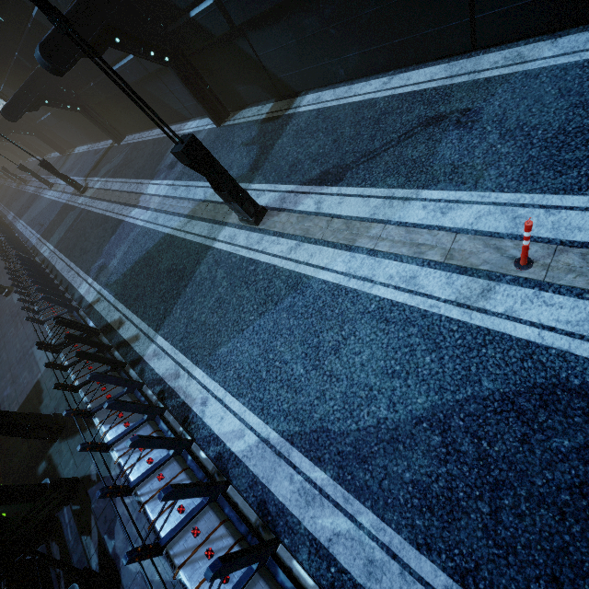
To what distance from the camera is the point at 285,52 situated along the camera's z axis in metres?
8.57

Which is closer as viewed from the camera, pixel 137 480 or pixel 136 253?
pixel 137 480

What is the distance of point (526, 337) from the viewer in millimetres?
3701

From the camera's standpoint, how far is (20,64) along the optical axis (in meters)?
17.8

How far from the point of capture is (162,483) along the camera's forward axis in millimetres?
4980

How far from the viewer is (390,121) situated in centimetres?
676

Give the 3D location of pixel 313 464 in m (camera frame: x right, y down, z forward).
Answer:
(0.28, 2.52, 4.37)

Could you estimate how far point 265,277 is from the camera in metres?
6.67

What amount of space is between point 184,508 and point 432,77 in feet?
32.1

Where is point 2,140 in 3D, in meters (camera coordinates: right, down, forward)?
(-35.72, -18.84, 36.00)

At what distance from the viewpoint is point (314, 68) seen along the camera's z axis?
8.57 m

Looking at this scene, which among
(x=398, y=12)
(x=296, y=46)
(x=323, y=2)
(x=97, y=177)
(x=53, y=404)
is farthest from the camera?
(x=97, y=177)

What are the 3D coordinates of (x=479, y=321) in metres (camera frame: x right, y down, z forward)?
(2.54, 0.37, 4.05)

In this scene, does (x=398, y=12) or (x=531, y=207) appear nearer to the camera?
(x=531, y=207)

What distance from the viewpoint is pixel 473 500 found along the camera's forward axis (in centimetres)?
331

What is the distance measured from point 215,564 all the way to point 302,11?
1086 cm

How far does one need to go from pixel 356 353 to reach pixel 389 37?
739 centimetres

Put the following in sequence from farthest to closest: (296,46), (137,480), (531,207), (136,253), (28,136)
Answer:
(28,136), (136,253), (296,46), (137,480), (531,207)

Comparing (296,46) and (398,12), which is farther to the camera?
(296,46)

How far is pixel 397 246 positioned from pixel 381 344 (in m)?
1.81

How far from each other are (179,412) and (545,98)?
29.4 feet

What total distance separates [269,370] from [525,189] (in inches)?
202

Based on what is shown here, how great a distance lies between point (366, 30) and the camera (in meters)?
7.00
